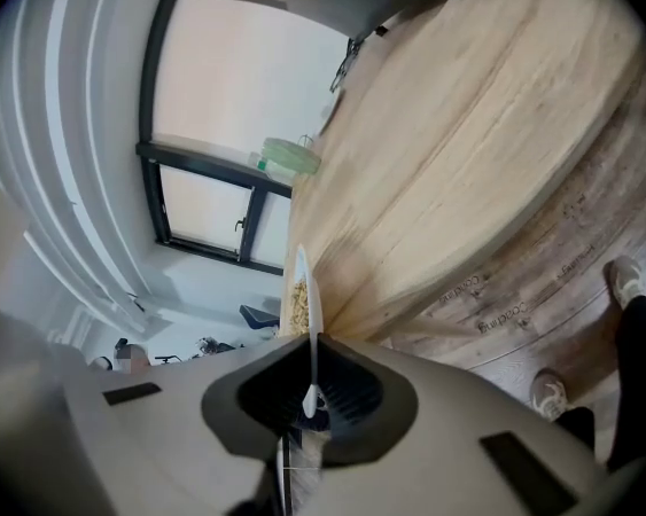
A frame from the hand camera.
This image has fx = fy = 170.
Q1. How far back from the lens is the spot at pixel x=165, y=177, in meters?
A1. Roughly 0.861 meters.

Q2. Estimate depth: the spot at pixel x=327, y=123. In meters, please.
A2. Around 0.375 meters.

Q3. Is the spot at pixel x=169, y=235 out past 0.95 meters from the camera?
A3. Yes.

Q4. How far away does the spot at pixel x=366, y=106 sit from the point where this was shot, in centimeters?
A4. Looks like 19.2 centimeters.

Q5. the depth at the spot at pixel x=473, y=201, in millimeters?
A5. About 64 millimeters.

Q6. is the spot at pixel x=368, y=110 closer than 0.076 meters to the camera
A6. No.

